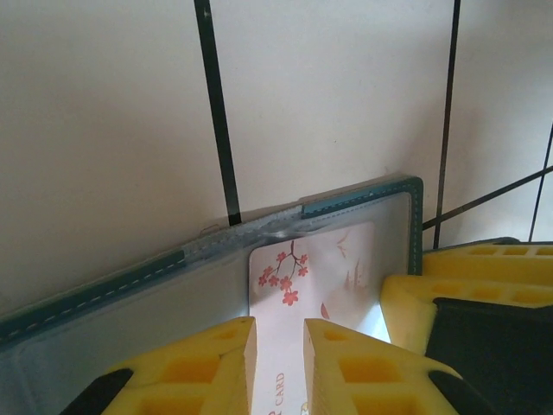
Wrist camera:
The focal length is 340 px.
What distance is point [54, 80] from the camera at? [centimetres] The camera is 7.1 centimetres from point [54, 80].
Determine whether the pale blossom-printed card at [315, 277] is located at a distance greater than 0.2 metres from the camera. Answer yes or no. no
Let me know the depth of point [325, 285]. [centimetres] About 12.4 centimetres.
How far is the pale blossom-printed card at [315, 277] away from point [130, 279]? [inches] I'd say 2.4 inches.
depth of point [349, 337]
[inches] Somewhere near 3.0 inches.
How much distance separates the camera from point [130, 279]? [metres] It's 0.089 metres away.
